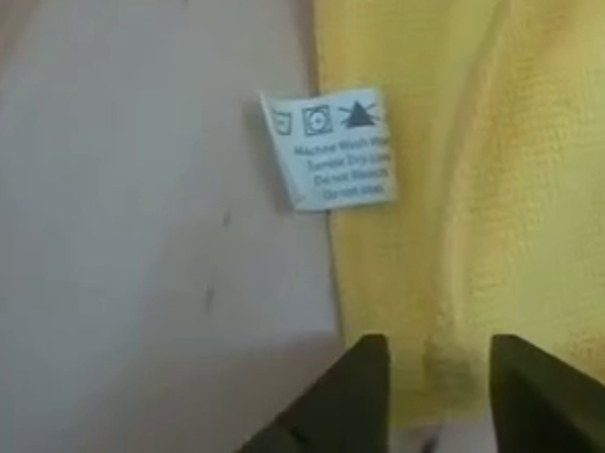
The real-world distance between the spot at <550, 48> and the tag at <331, 148> is approximately 0.04 m.
Relative to the camera, the spot at <179, 189> sits at a depth of 0.12 m.
The real-world distance between the spot at <351, 23> and the spot at <179, 189> is approximately 0.04 m.
distance from the spot at <52, 402> to the spot at <357, 9> is roughly 0.09 m
The distance from the camera to the tag at <331, 148> is 0.12 m.
Seen from the camera, the spot at <351, 23> lies at a depth of 0.13 m.
The distance between the lens and the spot at <70, 363> is 0.11 m.
The distance between the camera and the spot at <52, 402> comes out to 0.11 m.
